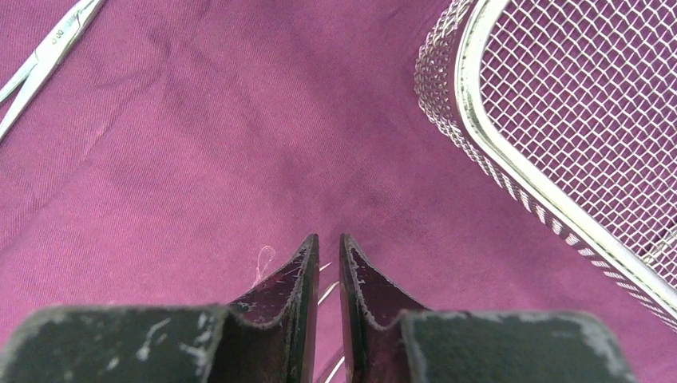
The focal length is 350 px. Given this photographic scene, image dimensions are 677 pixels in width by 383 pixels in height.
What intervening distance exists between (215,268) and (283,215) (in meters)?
0.04

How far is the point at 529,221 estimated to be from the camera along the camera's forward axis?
171mm

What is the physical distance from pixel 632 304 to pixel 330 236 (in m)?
0.18

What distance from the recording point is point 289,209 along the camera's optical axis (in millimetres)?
160

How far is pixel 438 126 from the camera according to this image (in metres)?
0.15

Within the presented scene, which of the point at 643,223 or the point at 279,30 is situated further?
the point at 643,223

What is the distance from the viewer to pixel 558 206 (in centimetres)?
9.7

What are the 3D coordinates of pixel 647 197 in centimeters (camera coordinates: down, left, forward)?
(0.2, -15.6, 17.2)

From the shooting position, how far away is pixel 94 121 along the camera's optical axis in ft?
0.47

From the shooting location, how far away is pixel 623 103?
0.525 feet

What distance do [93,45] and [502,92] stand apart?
173mm

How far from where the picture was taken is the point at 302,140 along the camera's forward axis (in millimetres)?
152

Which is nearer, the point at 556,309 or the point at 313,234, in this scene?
the point at 313,234

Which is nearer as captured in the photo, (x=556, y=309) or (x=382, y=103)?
(x=382, y=103)

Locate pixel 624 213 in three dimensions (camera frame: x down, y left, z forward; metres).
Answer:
(0.010, -0.147, 0.176)

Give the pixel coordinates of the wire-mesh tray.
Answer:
(575, 104)

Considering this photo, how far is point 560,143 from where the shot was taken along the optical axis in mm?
164

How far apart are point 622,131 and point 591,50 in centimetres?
4.3

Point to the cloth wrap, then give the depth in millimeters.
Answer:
(183, 160), 150 millimeters
